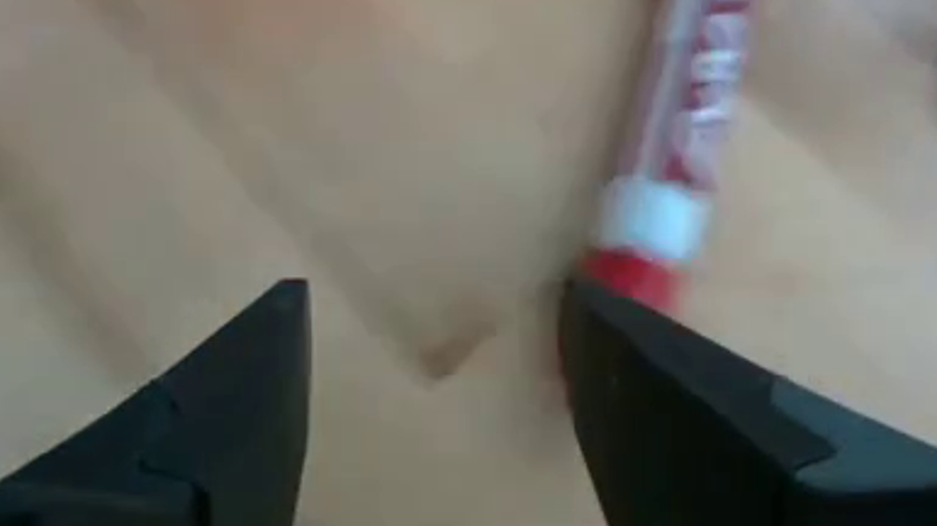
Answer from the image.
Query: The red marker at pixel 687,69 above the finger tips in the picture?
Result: Yes.
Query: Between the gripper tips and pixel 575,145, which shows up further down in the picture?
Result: The gripper tips.
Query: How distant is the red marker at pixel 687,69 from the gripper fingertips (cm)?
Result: 7.4 centimetres.
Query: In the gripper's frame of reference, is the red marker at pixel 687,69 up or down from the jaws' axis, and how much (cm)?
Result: 2.4 centimetres up.
